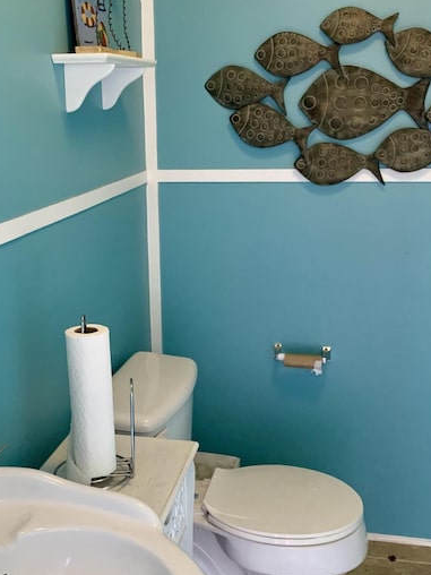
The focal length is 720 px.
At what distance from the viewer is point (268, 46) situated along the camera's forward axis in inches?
83.5

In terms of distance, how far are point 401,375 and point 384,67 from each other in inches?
36.6

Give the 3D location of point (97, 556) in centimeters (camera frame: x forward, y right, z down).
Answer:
(105, -17, 40)

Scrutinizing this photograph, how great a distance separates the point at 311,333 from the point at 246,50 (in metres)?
0.89

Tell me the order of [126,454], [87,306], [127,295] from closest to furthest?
[126,454]
[87,306]
[127,295]

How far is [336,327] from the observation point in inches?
90.4

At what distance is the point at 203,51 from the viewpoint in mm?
2174

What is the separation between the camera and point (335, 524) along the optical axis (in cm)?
178

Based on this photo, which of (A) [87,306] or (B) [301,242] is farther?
(B) [301,242]

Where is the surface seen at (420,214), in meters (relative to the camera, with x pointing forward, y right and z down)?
(2.17, 0.60, -0.22)

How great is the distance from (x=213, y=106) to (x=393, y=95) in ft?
1.73

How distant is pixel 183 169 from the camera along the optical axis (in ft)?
7.44

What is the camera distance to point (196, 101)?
2.22 meters

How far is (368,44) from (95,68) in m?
0.93

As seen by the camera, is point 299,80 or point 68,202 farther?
point 299,80

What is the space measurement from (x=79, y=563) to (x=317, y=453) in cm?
143

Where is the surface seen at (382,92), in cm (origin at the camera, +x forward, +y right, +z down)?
(210, 48, -56)

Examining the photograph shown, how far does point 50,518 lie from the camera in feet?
3.57

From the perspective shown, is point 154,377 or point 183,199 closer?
point 154,377

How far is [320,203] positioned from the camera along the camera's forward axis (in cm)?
222

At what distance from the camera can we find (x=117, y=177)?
1959 mm

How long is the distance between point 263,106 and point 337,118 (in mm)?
222

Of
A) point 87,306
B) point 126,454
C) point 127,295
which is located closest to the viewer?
point 126,454
